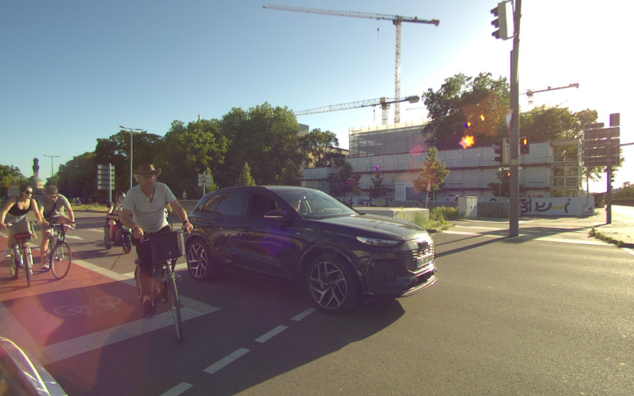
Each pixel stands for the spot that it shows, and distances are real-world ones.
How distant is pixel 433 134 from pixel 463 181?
19475mm

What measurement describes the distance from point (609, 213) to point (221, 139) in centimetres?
6637

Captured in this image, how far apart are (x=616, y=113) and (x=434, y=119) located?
117ft

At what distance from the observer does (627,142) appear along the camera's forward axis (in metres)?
23.8

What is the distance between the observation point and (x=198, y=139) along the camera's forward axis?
7121 cm

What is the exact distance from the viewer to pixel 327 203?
635 cm

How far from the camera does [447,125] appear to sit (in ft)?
189

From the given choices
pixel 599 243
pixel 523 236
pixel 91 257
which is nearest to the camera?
pixel 91 257

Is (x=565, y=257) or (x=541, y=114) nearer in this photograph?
(x=565, y=257)

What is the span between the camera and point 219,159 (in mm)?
76658

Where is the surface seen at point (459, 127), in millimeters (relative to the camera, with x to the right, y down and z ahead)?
(25072, -12145, 61838)

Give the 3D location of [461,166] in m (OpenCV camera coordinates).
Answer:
(19.49, -4.12, 47.75)

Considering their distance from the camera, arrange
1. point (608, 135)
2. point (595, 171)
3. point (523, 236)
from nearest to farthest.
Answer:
point (523, 236) → point (608, 135) → point (595, 171)

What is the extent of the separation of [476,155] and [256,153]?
157 ft

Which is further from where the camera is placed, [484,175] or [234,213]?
[484,175]

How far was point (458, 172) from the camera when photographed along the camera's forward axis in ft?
161

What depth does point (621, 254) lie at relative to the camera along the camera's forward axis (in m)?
8.34

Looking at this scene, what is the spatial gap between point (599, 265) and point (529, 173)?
4255cm

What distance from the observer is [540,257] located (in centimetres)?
792

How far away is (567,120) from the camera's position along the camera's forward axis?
57533 millimetres

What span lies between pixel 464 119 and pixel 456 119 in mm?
2057

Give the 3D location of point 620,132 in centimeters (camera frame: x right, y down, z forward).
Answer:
(2065, -435, 2424)
